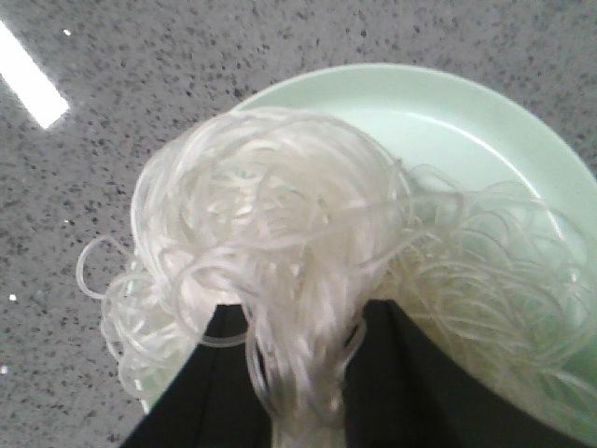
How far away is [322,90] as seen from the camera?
0.195m

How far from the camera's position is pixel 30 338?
0.202 m

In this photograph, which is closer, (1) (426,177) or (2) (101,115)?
(1) (426,177)

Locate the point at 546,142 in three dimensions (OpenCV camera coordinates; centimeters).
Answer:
(9.6, -2.7, 17.8)

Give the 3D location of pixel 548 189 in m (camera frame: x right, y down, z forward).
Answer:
(0.099, -0.009, 0.182)

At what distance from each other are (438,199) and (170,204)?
0.350ft

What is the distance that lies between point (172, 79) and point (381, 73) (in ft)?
0.325

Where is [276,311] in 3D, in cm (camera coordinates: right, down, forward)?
(-0.4, 2.3, 10.7)

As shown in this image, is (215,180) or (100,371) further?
(100,371)

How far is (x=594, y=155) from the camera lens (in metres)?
0.189

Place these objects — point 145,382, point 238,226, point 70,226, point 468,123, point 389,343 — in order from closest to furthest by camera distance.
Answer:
point 389,343 < point 238,226 < point 145,382 < point 468,123 < point 70,226

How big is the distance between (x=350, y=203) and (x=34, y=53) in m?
0.196

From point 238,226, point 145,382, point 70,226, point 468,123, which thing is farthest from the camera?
point 70,226

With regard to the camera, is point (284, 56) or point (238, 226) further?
point (284, 56)

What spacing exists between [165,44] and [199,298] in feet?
0.480

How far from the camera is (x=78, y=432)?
0.191 m

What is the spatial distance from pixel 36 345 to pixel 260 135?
0.142 m

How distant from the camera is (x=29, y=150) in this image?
0.222 meters

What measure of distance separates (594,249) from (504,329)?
0.147ft

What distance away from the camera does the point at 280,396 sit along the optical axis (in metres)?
0.099

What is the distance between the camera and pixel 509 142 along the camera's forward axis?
0.610 ft

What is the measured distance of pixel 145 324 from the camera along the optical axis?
0.498 ft

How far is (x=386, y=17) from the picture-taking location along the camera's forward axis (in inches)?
8.43
